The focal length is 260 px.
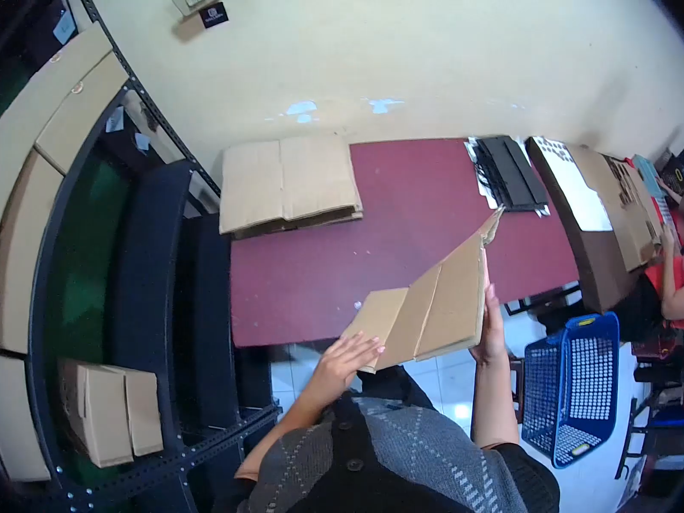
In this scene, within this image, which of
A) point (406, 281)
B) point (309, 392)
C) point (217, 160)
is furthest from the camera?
point (217, 160)

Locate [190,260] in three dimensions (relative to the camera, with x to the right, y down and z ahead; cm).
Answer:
(-59.9, 1.4, 91.4)

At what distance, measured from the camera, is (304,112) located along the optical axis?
0.730 meters

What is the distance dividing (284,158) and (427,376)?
1222 millimetres

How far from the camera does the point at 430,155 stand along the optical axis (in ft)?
2.791

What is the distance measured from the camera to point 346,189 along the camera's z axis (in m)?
0.726

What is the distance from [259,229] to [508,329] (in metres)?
1.528

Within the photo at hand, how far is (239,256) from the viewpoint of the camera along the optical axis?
755mm

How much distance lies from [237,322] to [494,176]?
0.968m

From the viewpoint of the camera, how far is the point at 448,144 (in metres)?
0.878

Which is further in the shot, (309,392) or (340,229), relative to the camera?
(340,229)

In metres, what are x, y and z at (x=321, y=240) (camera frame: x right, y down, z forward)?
(-0.059, -0.047, 0.760)

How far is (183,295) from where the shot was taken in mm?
839

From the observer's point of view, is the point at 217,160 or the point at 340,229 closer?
the point at 340,229

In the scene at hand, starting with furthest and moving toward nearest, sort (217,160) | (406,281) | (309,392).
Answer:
(217,160) → (406,281) → (309,392)

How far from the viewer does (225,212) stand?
2.304ft

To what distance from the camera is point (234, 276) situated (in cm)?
73.0

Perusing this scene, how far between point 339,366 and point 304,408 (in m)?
0.100

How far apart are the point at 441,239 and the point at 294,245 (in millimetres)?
435

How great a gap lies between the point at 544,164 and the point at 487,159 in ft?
1.034

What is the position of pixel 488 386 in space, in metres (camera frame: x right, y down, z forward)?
(0.219, 0.195, 0.312)

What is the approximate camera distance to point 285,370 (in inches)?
52.73
